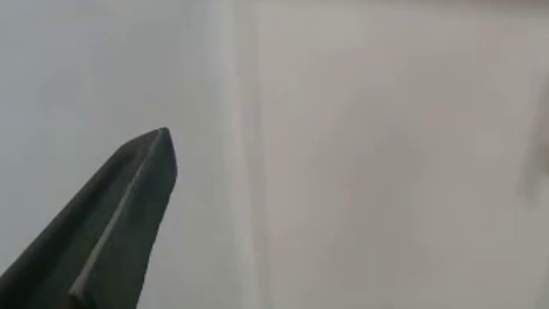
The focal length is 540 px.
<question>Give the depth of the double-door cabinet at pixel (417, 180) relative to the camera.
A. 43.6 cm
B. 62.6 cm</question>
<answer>B. 62.6 cm</answer>
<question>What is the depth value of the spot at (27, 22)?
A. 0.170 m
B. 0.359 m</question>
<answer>B. 0.359 m</answer>
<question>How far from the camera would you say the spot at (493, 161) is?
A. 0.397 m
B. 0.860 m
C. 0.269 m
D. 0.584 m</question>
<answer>D. 0.584 m</answer>
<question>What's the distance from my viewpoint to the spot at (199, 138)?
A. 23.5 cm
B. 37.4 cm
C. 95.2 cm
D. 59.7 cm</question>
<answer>D. 59.7 cm</answer>
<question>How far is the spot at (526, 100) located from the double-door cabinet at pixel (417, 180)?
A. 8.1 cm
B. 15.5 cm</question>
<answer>B. 15.5 cm</answer>
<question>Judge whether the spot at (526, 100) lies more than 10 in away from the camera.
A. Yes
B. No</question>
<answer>A. Yes</answer>
